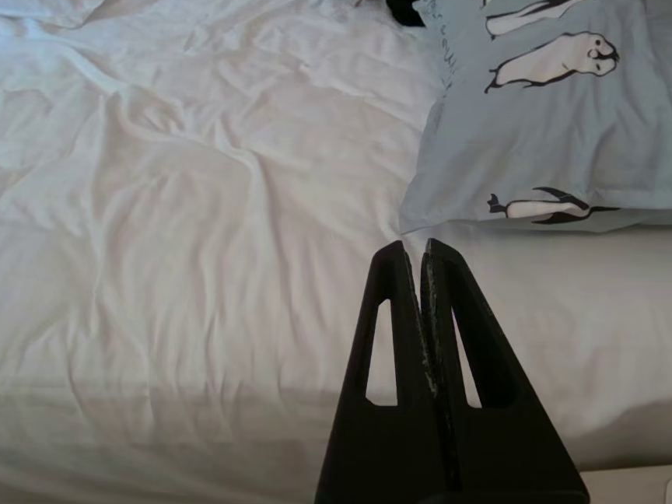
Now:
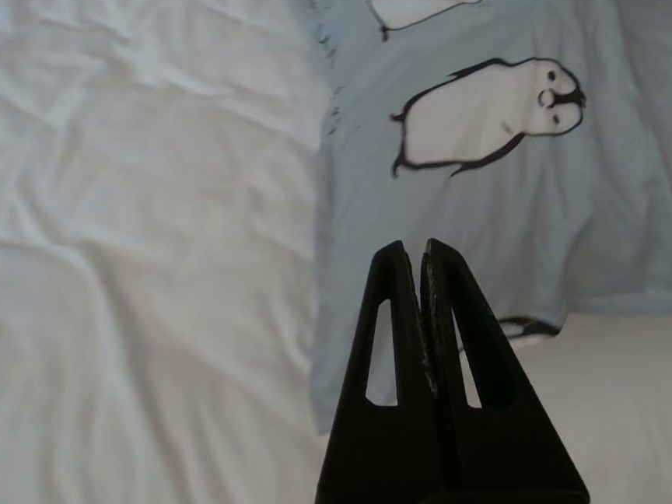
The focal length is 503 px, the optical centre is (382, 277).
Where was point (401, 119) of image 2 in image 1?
[496, 71]
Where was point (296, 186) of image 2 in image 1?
[407, 146]
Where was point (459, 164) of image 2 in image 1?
[529, 82]
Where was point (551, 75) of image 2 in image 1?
[597, 42]
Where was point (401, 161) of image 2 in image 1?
[492, 85]
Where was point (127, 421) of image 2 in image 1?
[257, 239]
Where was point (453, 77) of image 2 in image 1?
[533, 49]
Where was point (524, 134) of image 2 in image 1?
[575, 71]
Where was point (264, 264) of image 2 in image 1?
[374, 179]
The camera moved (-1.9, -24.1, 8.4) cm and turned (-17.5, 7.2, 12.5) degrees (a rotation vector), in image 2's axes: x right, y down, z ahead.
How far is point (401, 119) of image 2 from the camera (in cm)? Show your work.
Match in image 1: (496, 71)
Lens distortion: small
With the camera's turn undone = (496, 71) rotated by (17.5, -7.2, -12.5) degrees = (373, -153)
Disparity in y = -153 - 119 = -272 px
Pixels from centre = -153 - 277 = -430 px
Depth = (focal length * move down - pixels from centre * move ahead) / disparity = (503 * (-24.1) - (-430) * 8.4) / (-272) = (-12122.3 - (-3612)) / (-272) = -8510.3 / (-272) = 31.3 cm
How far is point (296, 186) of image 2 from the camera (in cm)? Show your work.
Match in image 1: (407, 146)
Lens distortion: small
With the camera's turn undone = (407, 146) rotated by (17.5, -7.2, -12.5) degrees = (291, -34)
Disparity in y = -34 - 186 = -220 px
Pixels from centre = -34 - 277 = -311 px
Depth = (focal length * move down - pixels from centre * move ahead) / disparity = (503 * (-24.1) - (-311) * 8.4) / (-220) = (-12122.3 - (-2612.4)) / (-220) = -9509.9 / (-220) = 43.2 cm
